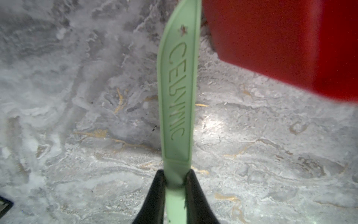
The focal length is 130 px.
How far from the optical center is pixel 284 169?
0.12 m

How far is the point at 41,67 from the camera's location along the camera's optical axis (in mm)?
81

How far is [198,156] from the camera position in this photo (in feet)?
0.36

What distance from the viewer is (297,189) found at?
5.11 inches

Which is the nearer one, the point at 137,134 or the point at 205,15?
the point at 205,15

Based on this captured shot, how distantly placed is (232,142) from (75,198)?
0.16 metres

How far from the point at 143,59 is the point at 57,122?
0.267 ft

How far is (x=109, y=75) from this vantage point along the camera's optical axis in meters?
0.09

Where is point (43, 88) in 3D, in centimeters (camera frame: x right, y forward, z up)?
(-9.2, 8.6, 1.1)

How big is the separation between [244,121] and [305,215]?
152mm

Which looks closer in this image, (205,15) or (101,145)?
(205,15)

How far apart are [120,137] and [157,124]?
0.03m

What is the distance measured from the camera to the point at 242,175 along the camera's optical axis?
4.75 inches

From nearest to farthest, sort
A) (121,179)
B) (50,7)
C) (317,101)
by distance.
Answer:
(50,7) < (317,101) < (121,179)

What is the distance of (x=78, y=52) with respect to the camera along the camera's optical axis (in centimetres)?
7.9

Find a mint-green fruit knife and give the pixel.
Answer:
[176, 97]

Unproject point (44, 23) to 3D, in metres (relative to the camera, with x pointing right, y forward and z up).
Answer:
(-0.078, 0.073, 0.045)

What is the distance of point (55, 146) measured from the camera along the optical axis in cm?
10.3
